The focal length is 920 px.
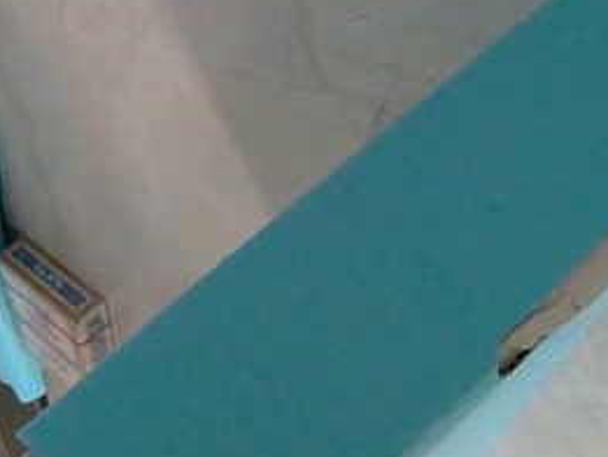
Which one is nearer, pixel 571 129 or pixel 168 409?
pixel 168 409

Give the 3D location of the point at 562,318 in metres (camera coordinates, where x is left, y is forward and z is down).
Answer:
(-0.028, 0.107, 0.010)

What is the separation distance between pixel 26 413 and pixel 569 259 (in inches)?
20.71

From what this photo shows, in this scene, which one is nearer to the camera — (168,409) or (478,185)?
(168,409)

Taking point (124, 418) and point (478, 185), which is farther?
point (478, 185)

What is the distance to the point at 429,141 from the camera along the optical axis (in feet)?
0.372

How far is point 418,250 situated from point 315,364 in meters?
0.019

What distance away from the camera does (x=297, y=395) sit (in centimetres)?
9.2

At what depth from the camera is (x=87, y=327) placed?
1.356 ft

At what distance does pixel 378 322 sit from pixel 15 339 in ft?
1.372

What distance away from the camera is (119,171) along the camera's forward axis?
32.8 centimetres

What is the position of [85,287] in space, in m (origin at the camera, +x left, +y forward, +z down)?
(0.102, 0.416, 0.028)

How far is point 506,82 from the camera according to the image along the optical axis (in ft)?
0.397

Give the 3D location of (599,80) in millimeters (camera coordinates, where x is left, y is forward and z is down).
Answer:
(-37, 124, -19)

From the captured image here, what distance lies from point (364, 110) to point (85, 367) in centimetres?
25.7

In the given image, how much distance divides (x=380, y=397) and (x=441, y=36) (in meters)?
0.120

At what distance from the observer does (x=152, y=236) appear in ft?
1.119

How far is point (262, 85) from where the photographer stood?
0.803 feet

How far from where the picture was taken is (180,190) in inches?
12.07

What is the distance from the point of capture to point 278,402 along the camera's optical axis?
9.1 cm

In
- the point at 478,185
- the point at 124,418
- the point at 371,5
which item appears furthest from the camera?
the point at 371,5

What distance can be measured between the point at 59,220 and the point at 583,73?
0.305 metres

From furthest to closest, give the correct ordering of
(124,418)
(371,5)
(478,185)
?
(371,5) > (478,185) > (124,418)
